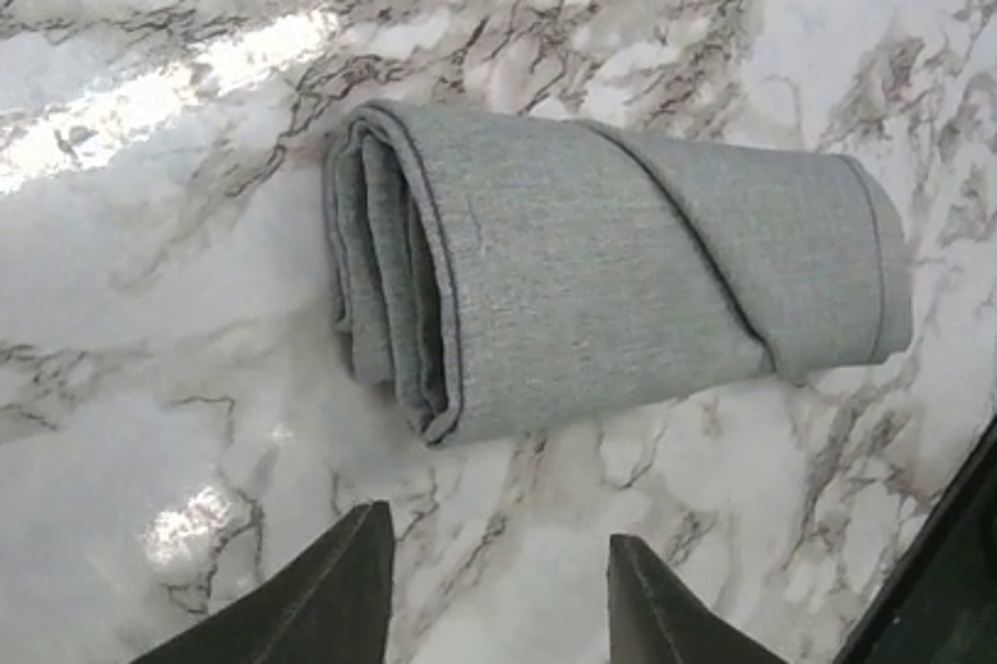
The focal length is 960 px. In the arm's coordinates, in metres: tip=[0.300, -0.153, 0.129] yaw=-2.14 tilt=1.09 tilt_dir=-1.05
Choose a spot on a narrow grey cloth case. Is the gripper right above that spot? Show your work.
Narrow grey cloth case: at (540, 275)
Where the gripper would land: (205, 523)
Error right in the picture: about 0.075 m
Error up in the picture: about 0.065 m
Picture right, in the arm's axes = (cos(yaw), sin(yaw)) = (cos(-2.14), sin(-2.14)) = (-0.539, -0.842)
Picture up, in the arm's axes = (-sin(yaw), cos(yaw)) = (0.842, -0.539)
Move = error right * picture right + error up * picture up = 0.075 * (-0.539, -0.842) + 0.065 * (0.842, -0.539) = (0.014, -0.098) m
New position = tip + move = (0.300, -0.153) + (0.014, -0.098) = (0.314, -0.251) m
Length of the move = sqrt(0.014^2 + (-0.098)^2) = 0.099 m
Lined up (within 0.02 m)? 0.099 >= 0.02, so no
